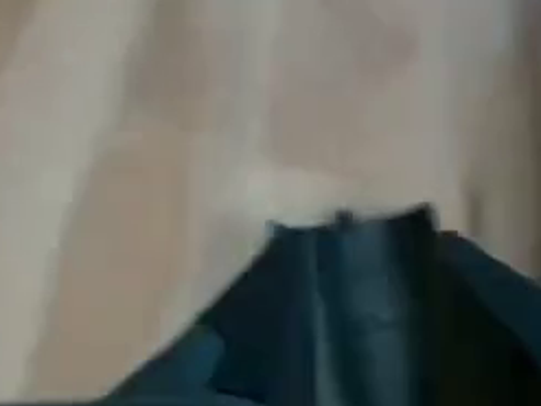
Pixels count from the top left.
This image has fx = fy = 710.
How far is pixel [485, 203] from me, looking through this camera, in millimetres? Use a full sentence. Seen from the camera, pixel [485, 203] lies at a depth of 193 mm.
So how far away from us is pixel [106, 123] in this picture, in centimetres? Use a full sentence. Measured from the camera, pixel [106, 123] is 19 cm away.
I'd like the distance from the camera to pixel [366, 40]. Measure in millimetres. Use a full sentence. In camera coordinates, pixel [366, 40] has a depth of 208 mm.
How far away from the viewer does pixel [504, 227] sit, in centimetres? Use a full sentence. Seen from the camera, pixel [504, 227] lies at a depth of 19 cm.
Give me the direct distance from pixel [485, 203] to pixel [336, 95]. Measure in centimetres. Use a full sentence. The Euclidean distance from pixel [485, 203] to pixel [336, 95] measures 5 cm.
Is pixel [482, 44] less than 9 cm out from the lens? No
